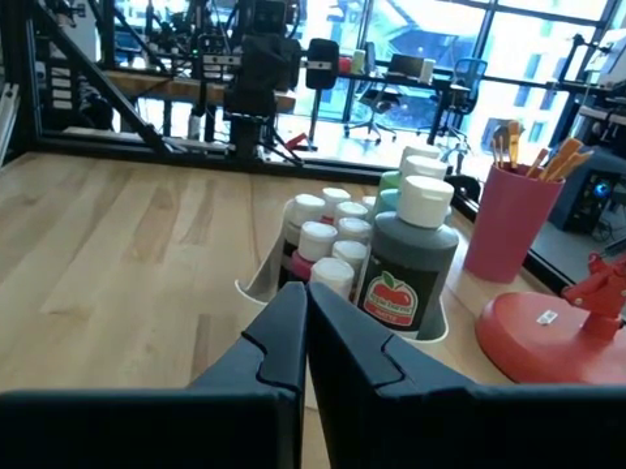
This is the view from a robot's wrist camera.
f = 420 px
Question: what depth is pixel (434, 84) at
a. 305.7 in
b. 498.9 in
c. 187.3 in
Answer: c. 187.3 in

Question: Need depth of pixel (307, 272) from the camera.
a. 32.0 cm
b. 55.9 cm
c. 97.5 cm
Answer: a. 32.0 cm

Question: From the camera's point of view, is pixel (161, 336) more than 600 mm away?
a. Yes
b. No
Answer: b. No

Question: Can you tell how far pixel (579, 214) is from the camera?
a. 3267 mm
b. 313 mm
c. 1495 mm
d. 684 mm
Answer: a. 3267 mm

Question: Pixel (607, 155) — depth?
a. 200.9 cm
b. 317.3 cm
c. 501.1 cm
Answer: b. 317.3 cm

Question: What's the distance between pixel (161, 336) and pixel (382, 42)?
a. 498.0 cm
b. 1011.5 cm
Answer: a. 498.0 cm

